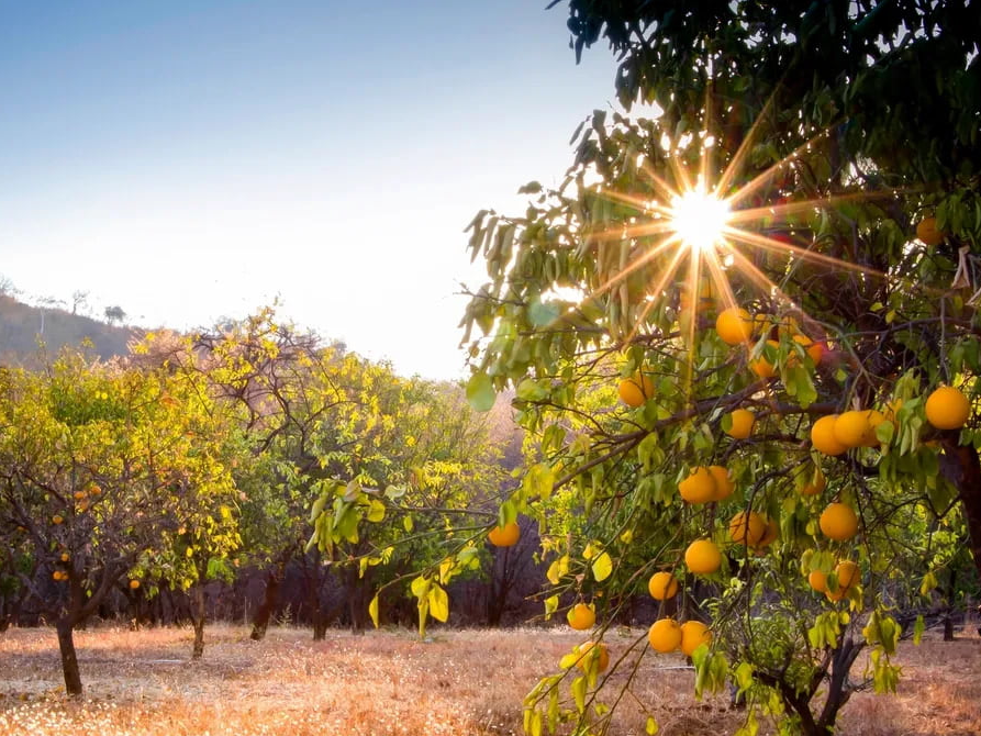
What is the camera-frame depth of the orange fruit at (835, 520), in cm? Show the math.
Opposite edges: (818, 522), (858, 522)
Physical size across the line of sight ≈ 10.7 cm
Size in the image = 858 − 818 = 40 px
Focal length ≈ 840 px
Depth = focal length × physical size ÷ size in the image = 840 × 10.7 ÷ 40 = 224.7 cm
